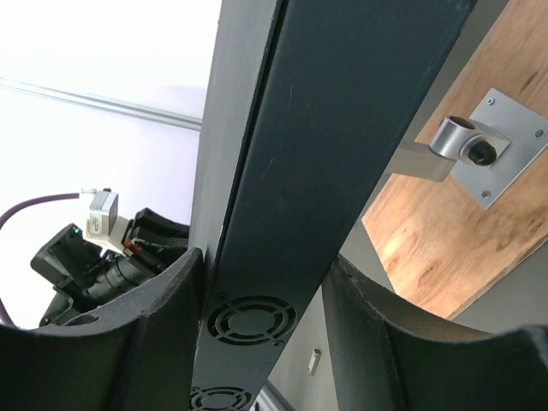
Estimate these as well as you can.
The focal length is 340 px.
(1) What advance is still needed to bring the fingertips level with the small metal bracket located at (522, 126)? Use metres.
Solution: 0.196 metres from the fingertips.
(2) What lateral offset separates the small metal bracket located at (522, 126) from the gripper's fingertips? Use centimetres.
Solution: 25.5 centimetres to the right, roughly.
